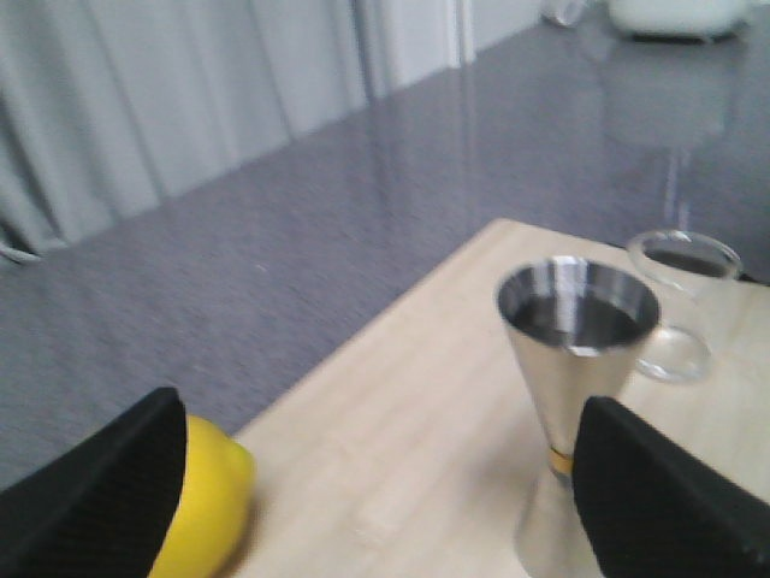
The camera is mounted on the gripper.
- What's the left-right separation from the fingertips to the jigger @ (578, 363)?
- Right 0.057 metres
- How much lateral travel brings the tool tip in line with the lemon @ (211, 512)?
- Left 0.062 metres
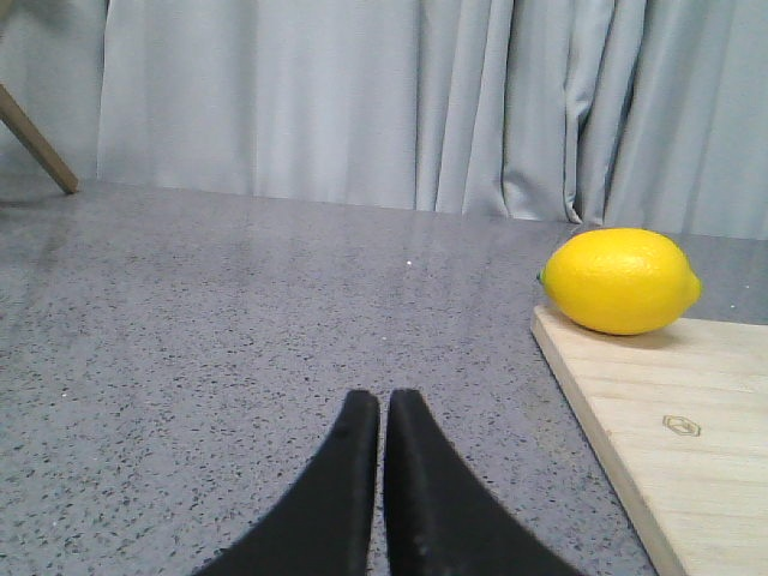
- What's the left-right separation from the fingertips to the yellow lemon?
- Right 0.138 metres
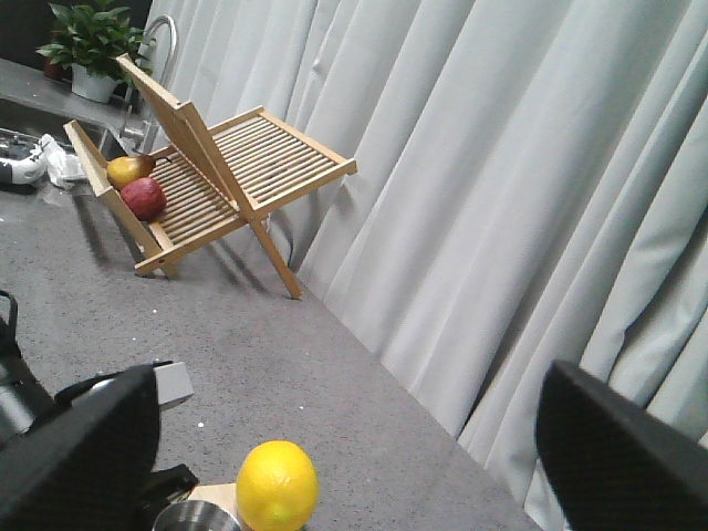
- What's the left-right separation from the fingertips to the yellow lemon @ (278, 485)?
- Left 0.057 metres
